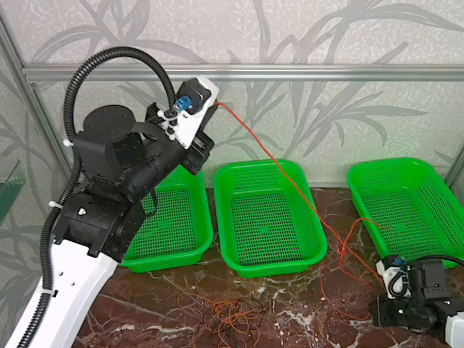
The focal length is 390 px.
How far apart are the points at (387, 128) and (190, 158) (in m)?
0.782
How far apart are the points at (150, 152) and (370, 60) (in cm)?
71.1
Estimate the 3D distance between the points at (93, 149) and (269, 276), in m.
0.696
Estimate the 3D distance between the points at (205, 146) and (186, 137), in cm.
2.8
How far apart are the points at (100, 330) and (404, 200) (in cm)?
93.4
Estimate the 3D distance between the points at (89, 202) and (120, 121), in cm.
10.3
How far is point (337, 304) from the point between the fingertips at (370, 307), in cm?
9.4
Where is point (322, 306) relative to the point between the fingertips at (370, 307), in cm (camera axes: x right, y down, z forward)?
-9.6, 1.2, 7.3
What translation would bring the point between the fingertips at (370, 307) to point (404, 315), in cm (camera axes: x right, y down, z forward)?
2.0, -1.7, -14.5
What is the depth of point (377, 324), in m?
0.800
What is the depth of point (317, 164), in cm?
122.5
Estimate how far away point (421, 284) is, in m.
0.722
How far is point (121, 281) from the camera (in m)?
1.022
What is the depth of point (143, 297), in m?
0.989
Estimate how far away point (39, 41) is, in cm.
91.9
